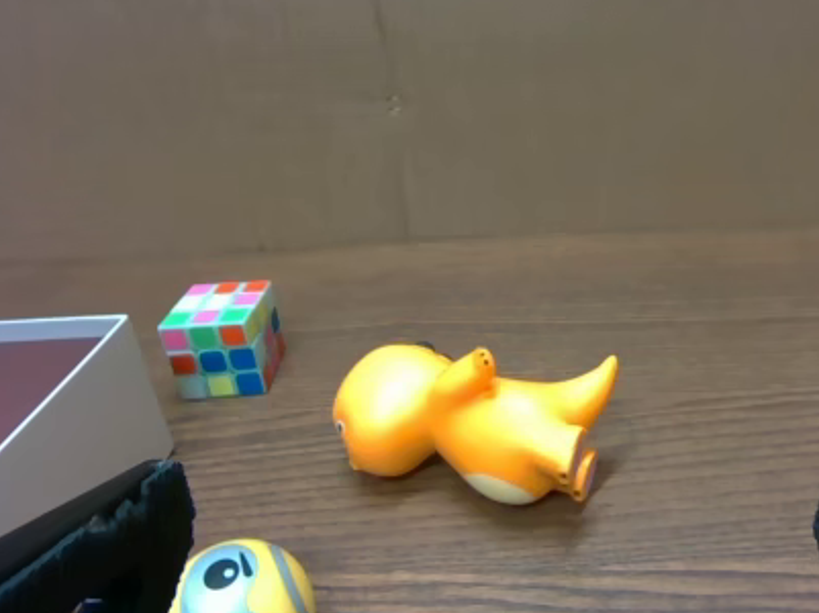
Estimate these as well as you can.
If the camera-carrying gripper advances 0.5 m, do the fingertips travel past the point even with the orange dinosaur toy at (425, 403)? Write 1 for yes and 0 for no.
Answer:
1
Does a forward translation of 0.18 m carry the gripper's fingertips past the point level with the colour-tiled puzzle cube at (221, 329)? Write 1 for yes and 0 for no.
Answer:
0
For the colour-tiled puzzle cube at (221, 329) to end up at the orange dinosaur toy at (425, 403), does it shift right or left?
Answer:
right
